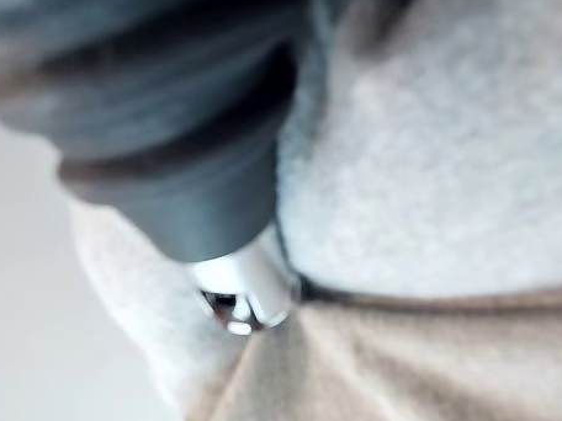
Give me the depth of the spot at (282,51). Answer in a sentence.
The camera depth at the spot at (282,51) is 6.7 centimetres.
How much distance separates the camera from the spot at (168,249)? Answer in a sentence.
From the viewpoint of this photo, the spot at (168,249) is 7.5 centimetres away.
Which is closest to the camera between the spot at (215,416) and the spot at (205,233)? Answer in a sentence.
Of the spot at (215,416) and the spot at (205,233), nearest the camera position is the spot at (205,233).
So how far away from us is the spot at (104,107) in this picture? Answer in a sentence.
The spot at (104,107) has a depth from the camera of 5.1 centimetres.
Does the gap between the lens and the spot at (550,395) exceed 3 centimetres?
yes
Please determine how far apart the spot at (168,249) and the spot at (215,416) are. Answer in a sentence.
Measured in 3D, the distance from the spot at (168,249) to the spot at (215,416) is 5.1 centimetres.
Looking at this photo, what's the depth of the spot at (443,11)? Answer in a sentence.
The distance between the lens and the spot at (443,11) is 5.9 centimetres.
